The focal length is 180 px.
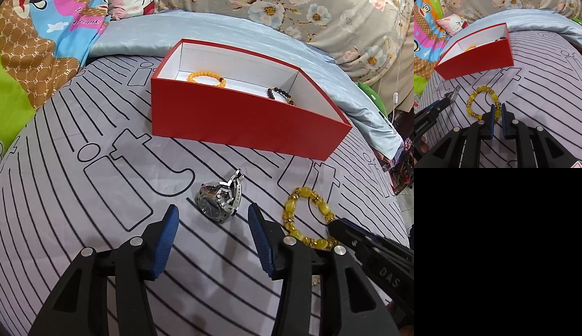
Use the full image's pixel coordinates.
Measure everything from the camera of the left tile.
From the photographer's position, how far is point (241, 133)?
173 millimetres

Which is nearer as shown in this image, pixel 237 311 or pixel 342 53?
pixel 237 311

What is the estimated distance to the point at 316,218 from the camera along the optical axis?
0.151m

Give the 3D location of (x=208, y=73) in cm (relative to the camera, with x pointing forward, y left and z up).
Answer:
(28.2, -0.2, 16.8)

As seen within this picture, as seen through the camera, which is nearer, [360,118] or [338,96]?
[338,96]

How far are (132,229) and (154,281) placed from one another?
4.2 cm

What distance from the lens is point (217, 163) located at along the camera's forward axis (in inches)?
6.70

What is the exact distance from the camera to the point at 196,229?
129 millimetres

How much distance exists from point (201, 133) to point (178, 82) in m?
0.059

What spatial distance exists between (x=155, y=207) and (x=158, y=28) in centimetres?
51.9

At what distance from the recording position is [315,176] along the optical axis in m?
0.185

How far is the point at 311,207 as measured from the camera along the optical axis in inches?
6.23

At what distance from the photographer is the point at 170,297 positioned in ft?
0.312

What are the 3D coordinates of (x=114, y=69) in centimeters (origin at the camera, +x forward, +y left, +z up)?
(26.1, 17.7, 18.3)

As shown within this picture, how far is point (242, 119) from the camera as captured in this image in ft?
0.520

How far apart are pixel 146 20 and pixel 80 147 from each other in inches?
25.85

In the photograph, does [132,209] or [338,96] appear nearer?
[132,209]
